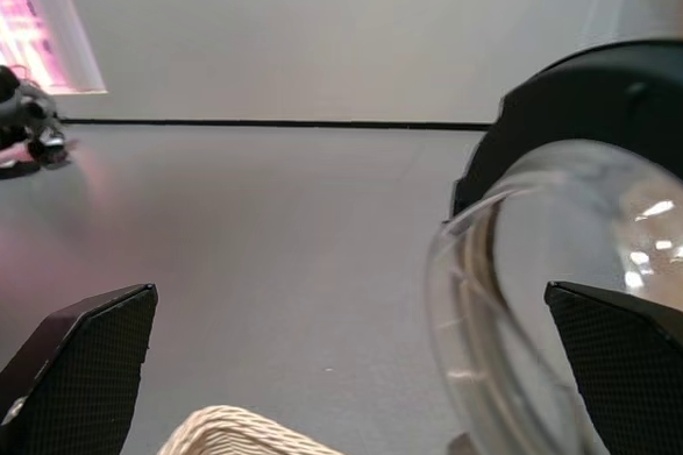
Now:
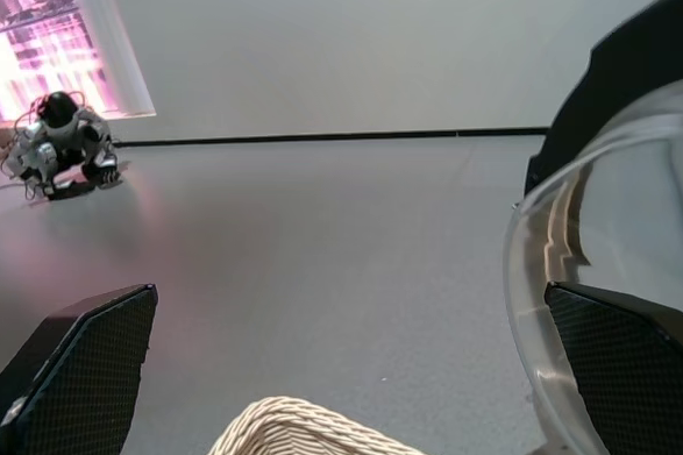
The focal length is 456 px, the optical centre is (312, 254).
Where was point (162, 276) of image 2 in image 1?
[116, 265]
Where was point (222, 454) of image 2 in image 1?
out of view
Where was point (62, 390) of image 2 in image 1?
on the gripper
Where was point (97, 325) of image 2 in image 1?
on the gripper
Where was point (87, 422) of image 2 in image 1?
on the gripper
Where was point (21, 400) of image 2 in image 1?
on the gripper
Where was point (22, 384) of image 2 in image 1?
on the gripper
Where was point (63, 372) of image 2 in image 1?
on the gripper
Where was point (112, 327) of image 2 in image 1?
on the gripper
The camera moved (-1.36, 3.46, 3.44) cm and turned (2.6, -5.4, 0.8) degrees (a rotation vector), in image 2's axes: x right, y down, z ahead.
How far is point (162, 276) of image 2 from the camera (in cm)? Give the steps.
Same point in image 1: (116, 265)
Lens distortion: small
Corrected for the turn = (116, 265) rotated by (-2.6, 5.4, -0.8) degrees = (165, 287)
Shift in y = 287 - 276 = 11 px
Pixels from centre = 287 - 254 = 33 px
Depth = (focal length * move down - pixels from centre * move ahead) / shift = (456 * 3.46 - 33 * 3.44) / 11 = (1577.76 - 113.52) / 11 = 1464.24 / 11 = 133.1 cm
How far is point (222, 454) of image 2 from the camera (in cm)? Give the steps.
Same point in image 1: out of view, so can't triangulate
Estimated depth ~ 28.8 cm
